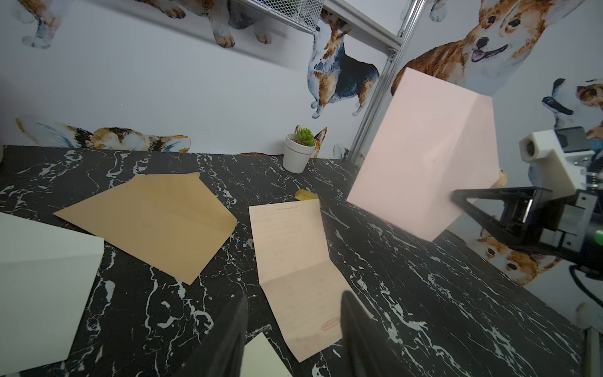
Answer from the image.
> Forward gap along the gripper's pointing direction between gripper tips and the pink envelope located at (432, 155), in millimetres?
Roughly 191 mm ahead of the tips.
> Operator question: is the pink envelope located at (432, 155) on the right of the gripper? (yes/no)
Yes
